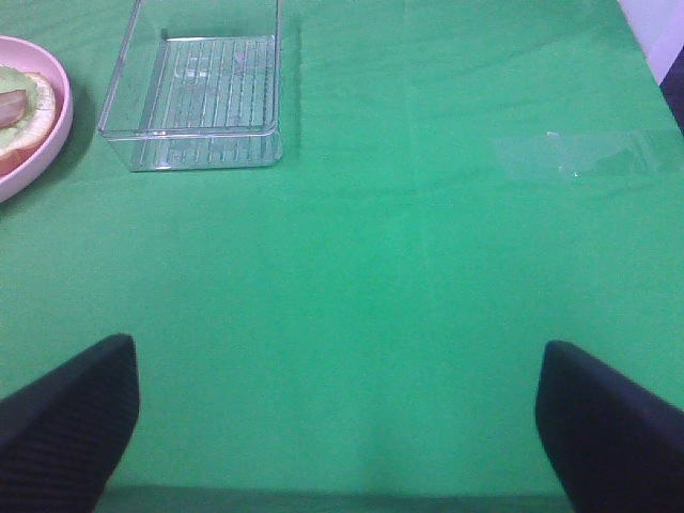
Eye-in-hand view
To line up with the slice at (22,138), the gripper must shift left.
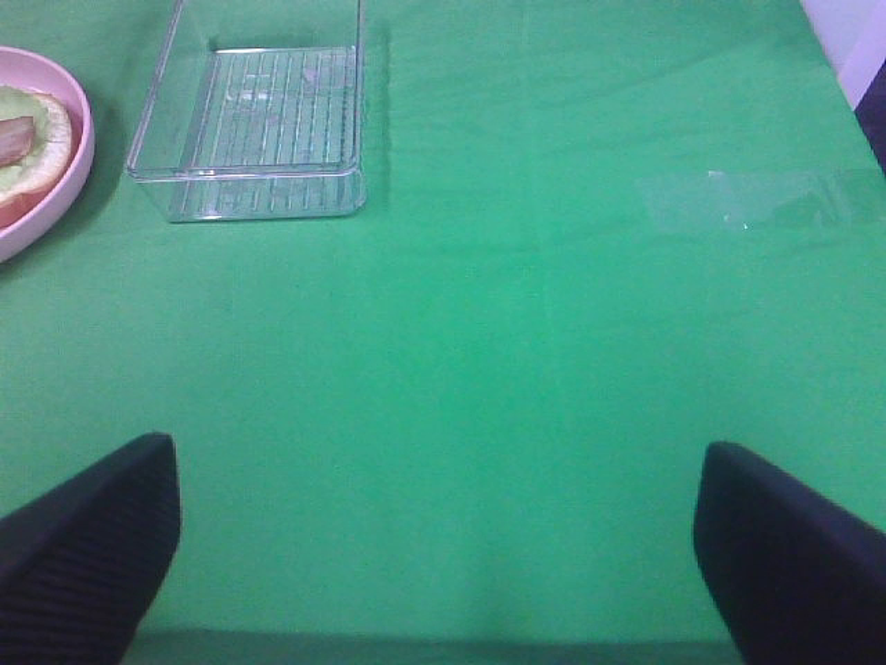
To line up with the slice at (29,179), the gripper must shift left.
